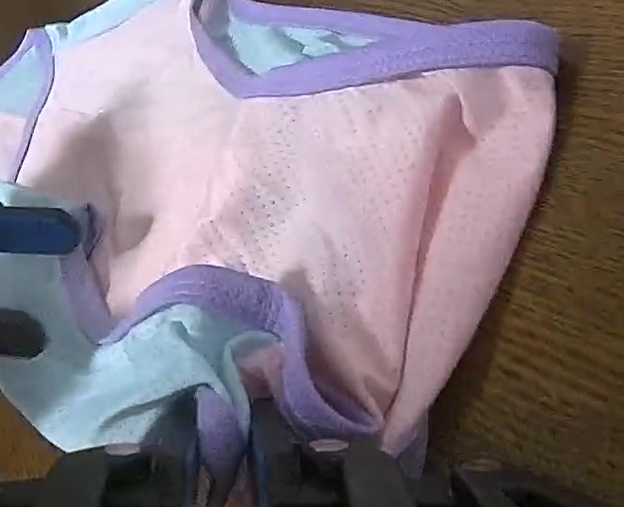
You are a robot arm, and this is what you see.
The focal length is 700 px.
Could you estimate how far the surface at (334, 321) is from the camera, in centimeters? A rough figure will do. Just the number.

16

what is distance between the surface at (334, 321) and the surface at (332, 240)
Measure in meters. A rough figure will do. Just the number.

0.02

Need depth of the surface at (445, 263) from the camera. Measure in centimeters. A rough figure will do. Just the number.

15

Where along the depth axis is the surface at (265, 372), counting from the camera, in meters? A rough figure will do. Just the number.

0.15

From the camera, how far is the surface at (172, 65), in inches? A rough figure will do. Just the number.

12

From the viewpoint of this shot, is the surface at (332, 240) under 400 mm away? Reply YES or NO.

YES

